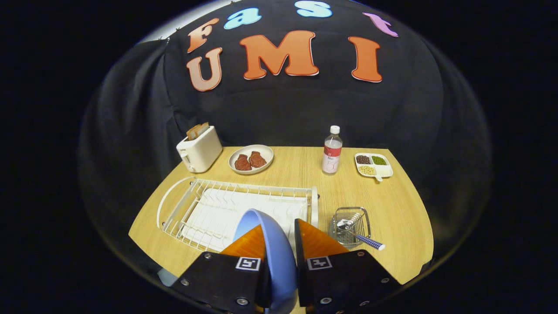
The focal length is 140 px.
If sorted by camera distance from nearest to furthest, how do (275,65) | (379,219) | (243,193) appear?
1. (379,219)
2. (243,193)
3. (275,65)

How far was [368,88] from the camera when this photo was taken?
1.499ft

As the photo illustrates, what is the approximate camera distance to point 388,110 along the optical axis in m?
0.491

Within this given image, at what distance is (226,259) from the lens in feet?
0.201

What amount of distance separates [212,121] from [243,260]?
84.8 cm

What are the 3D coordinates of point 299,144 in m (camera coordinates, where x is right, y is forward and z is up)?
(0.081, 0.716, 0.109)

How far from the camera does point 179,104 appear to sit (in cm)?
67.2

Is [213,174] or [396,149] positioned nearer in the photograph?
[213,174]

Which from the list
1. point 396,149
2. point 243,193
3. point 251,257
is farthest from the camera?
point 396,149

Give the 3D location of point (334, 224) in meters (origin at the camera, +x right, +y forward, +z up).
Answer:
(0.105, 0.255, -0.146)

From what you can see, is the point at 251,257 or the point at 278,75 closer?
the point at 251,257

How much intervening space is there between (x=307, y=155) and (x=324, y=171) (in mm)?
138

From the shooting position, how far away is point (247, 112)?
658 millimetres

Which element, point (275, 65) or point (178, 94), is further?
point (178, 94)

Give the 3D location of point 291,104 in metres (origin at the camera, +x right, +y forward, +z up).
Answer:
(0.038, 0.587, 0.301)

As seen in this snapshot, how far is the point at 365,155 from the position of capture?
1.693ft

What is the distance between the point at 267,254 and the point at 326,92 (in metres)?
0.637

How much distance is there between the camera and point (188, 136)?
0.489 m

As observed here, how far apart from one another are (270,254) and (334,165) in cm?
39.6

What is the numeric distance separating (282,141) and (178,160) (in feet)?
2.515

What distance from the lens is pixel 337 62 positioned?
0.414 m

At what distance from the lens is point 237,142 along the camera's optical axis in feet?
2.612

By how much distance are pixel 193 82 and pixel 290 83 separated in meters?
0.564
